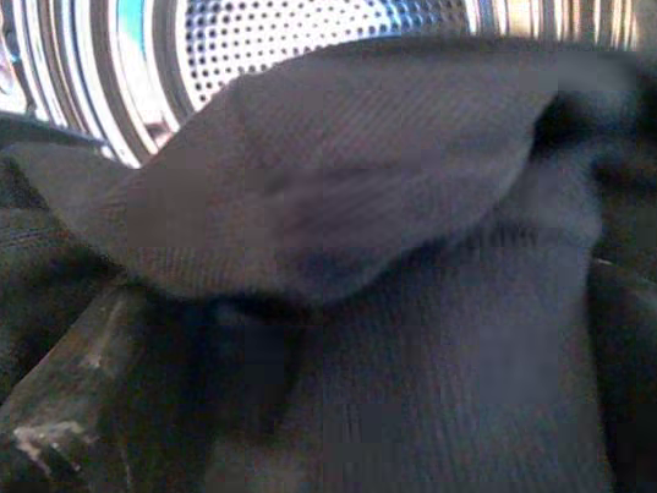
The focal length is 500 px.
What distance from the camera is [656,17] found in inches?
17.95

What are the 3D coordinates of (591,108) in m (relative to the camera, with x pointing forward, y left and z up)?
(0.074, -0.040, 0.021)

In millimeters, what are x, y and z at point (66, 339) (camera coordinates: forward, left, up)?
(64, 34, -12)

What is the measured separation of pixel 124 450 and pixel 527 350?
5.5cm

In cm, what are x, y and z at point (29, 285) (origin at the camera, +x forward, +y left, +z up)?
(8.2, 4.9, -0.6)

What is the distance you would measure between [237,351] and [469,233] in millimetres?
40

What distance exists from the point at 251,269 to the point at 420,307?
0.02 metres

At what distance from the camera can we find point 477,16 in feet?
1.73

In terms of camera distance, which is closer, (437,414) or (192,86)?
(437,414)

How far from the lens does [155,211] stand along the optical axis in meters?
0.07

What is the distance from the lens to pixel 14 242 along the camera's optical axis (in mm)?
82

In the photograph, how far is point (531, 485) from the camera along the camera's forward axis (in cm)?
6.4

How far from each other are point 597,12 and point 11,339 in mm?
583

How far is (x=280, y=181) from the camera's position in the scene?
0.06 meters

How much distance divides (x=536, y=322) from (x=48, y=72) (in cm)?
50.4

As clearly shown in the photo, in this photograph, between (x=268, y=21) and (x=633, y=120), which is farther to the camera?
(x=268, y=21)

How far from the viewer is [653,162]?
8.6 cm

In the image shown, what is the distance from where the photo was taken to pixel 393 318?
0.07 meters

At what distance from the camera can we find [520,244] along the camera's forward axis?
0.238ft

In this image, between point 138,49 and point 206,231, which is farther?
point 138,49

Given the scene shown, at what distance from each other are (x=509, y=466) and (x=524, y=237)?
3.1 centimetres
